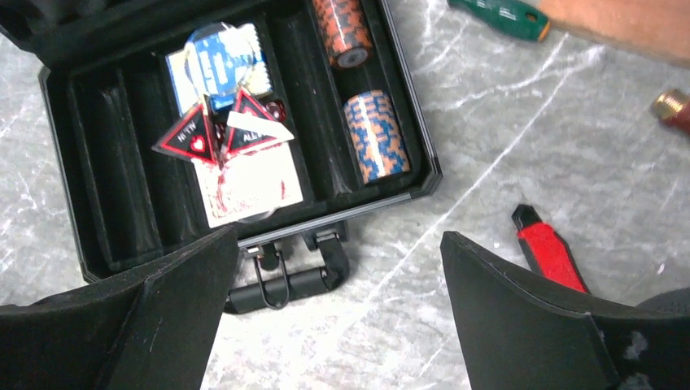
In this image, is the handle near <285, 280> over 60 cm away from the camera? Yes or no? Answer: no
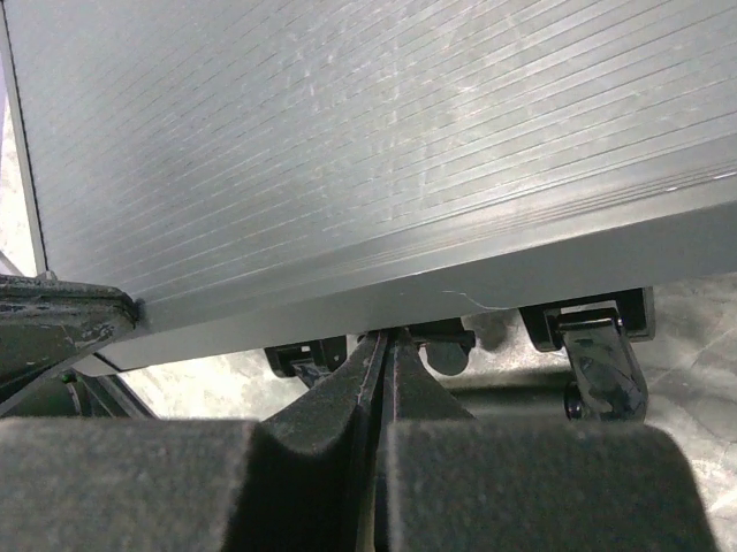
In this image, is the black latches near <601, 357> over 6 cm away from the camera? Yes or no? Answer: yes
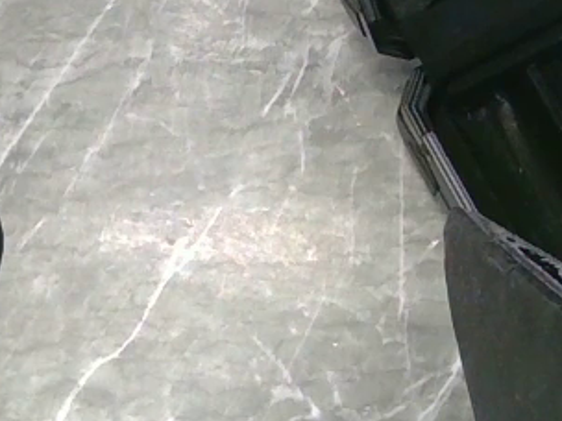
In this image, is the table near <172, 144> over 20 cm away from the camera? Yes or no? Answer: yes
